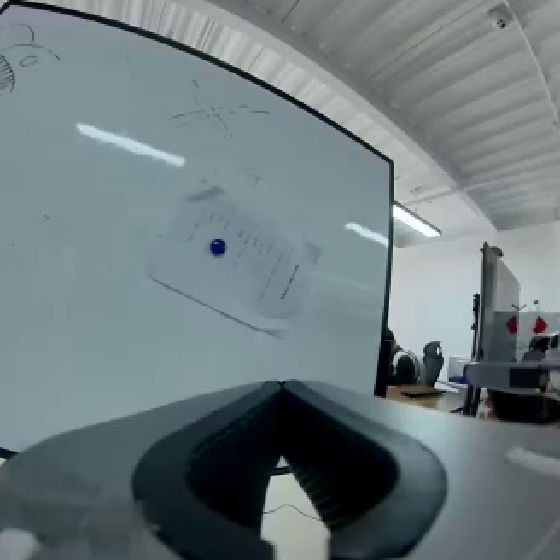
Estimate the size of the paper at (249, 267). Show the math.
Physical span ≈ 30.9 cm
Edge pixels: (171, 225), (303, 297)
Apparent span = √((303 − 171)² + (297 − 225)²) = 150 px
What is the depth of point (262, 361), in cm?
49.3
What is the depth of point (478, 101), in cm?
130.2
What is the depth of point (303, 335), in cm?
54.3
